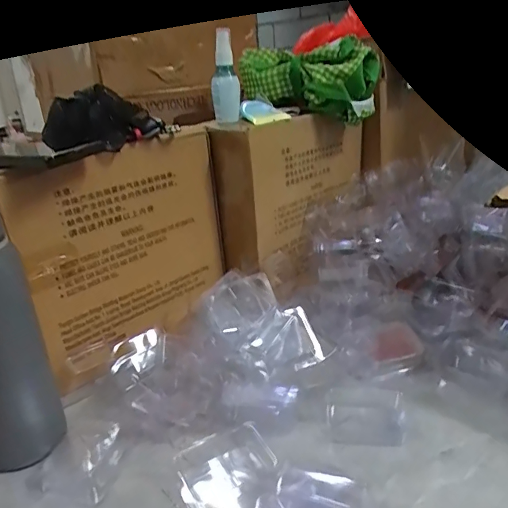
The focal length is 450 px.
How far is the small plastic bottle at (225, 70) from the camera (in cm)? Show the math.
Opposite edges: (225, 27), (225, 123)
True size ~ 12.9 cm
Size in pixels = 123 - 27 = 96 px
Depth = focal length * true size / size in pixels = 450 * 12.9 / 96 = 60.5 cm
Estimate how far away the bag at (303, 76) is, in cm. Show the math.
Opposite edges: (239, 63), (377, 83)
True size ~ 20.7 cm
Size in pixels = sqrt((377 - 239)**2 + (83 - 63)**2) = 139 px
Depth = focal length * true size / size in pixels = 450 * 20.7 / 139 = 67.0 cm
